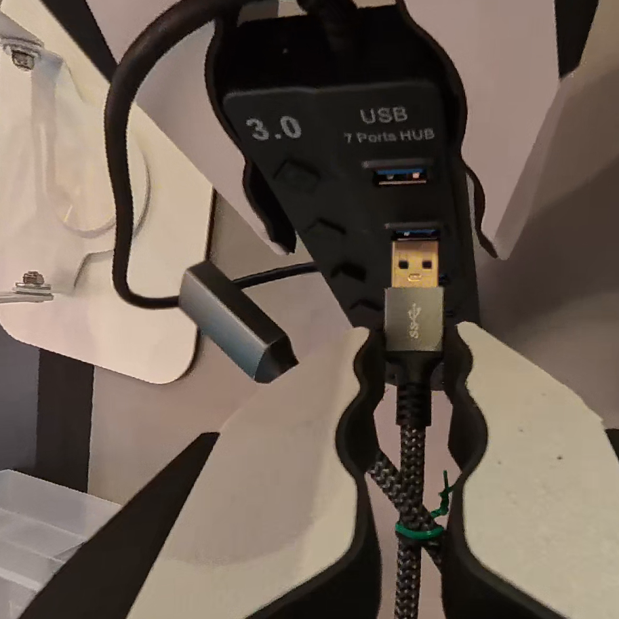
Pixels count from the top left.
Q1. Estimate the real-world distance between the surface at (605, 403) and the surface at (556, 50).
[a] 2.0 cm [b] 19.4 cm [c] 9.1 cm [d] 4.2 cm
A1. b

Q2. How far from the surface at (279, 218) is the surface at (222, 495)?
[a] 9.8 cm [b] 6.9 cm
A2. a

Q3. am i right that the surface at (605, 403) is further from camera than the surface at (279, 218)
[a] Yes [b] No
A3. a

